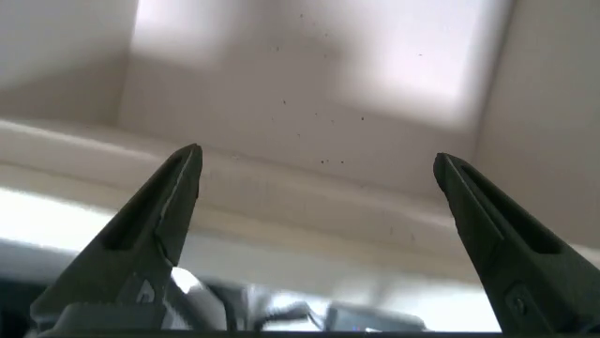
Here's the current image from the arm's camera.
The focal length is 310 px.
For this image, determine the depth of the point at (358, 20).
Roughly 0.277 meters.

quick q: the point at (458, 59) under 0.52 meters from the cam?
Yes.

